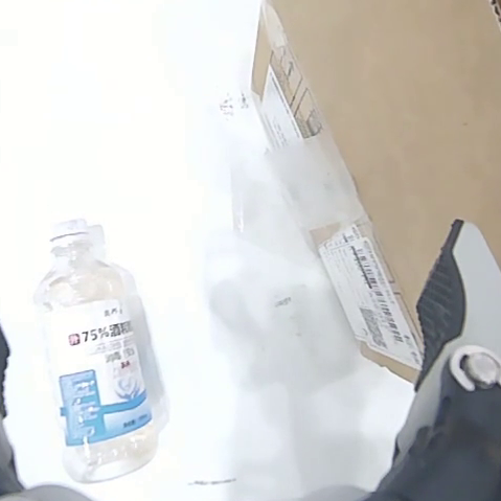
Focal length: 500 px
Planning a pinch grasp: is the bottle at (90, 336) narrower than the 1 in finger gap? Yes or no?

no

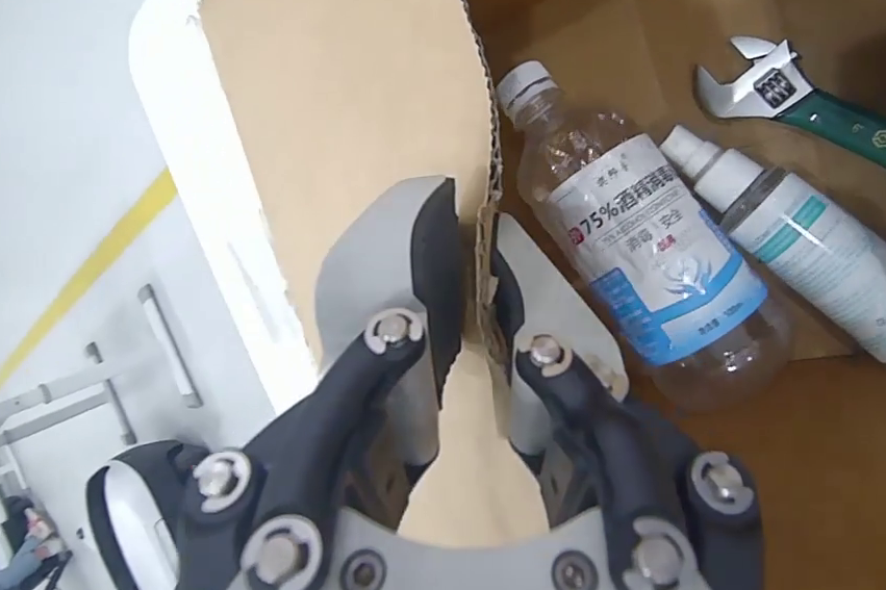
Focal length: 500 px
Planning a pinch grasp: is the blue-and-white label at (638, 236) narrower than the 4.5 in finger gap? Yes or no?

yes

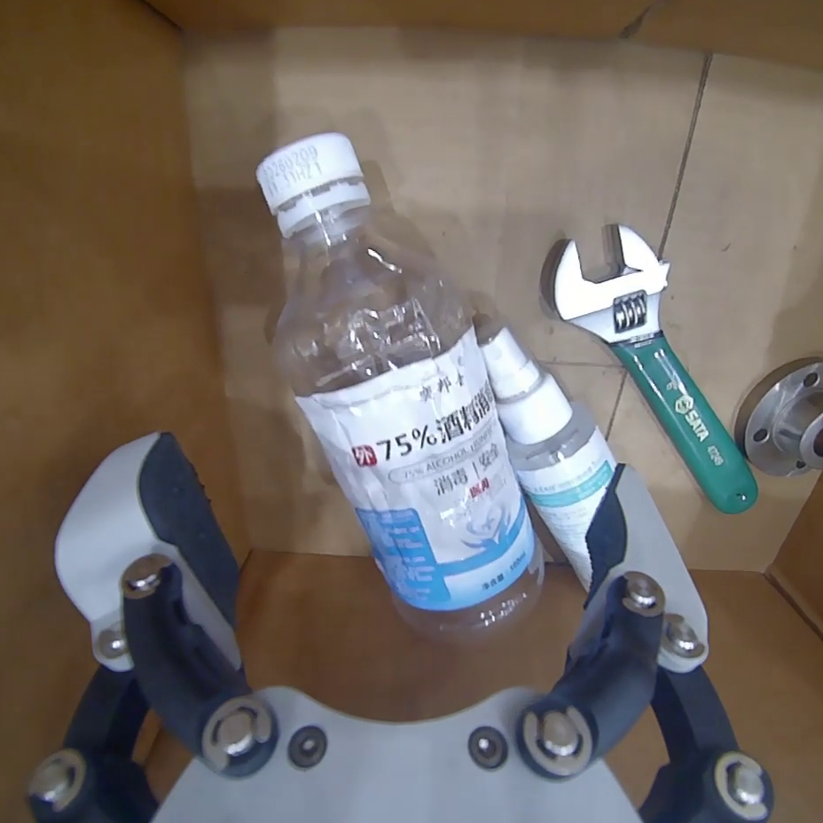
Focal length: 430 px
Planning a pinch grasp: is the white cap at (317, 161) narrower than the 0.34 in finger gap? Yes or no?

no

